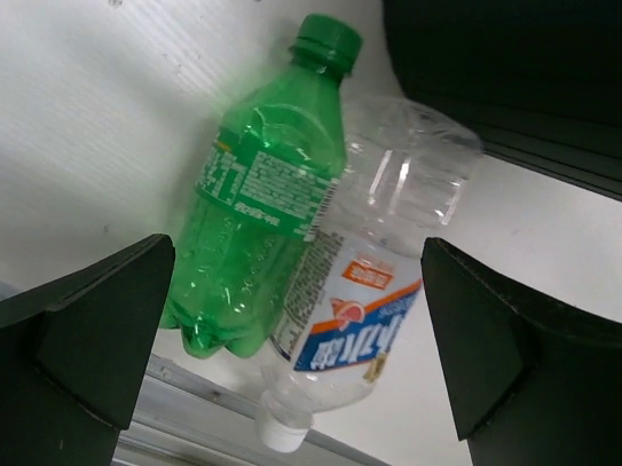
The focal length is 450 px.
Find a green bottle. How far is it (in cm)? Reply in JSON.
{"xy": [275, 165], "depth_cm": 18.6}
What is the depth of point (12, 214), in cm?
20.1
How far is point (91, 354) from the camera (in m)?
0.096
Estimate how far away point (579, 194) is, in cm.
35.6
